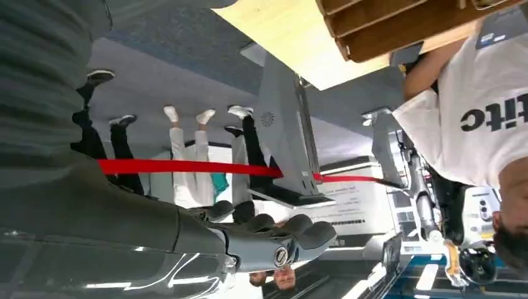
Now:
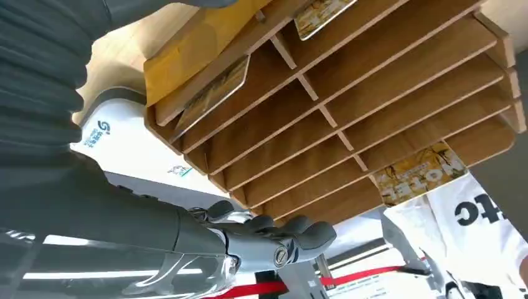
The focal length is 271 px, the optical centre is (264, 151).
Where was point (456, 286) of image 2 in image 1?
[426, 194]
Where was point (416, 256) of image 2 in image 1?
[396, 172]
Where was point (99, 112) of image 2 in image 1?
out of view
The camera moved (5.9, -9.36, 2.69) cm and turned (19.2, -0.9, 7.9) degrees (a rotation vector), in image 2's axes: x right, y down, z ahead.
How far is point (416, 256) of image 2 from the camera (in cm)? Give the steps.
In image 1: (396, 172)
Lens distortion: small
With the camera's turn undone = (396, 172) rotated by (-19.2, 0.9, -7.9) degrees = (420, 249)
Shift in y = 249 - 256 = -7 px, too small to triangulate
Depth by eye ≈ 306.2 cm
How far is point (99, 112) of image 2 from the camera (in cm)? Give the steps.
In image 1: out of view, so can't triangulate
Depth by eye ≈ 21.7 cm
